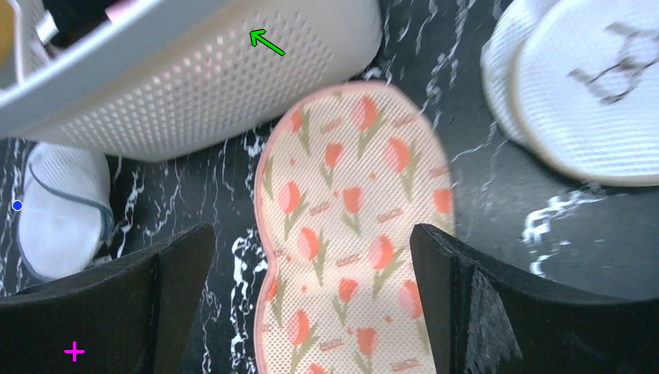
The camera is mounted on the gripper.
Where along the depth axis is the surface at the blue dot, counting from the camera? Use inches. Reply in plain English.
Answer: Looking through the camera, the surface at the blue dot is about 21.5 inches away.
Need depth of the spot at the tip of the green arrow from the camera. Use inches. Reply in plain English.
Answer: In this image, the depth of the spot at the tip of the green arrow is roughly 9.0 inches.
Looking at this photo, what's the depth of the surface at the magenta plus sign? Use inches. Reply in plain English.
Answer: Relative to the camera, the surface at the magenta plus sign sits at a depth of 2.5 inches.
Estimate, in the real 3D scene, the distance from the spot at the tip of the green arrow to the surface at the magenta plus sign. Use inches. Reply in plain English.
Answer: From the spot at the tip of the green arrow to the surface at the magenta plus sign it is 8.5 inches.
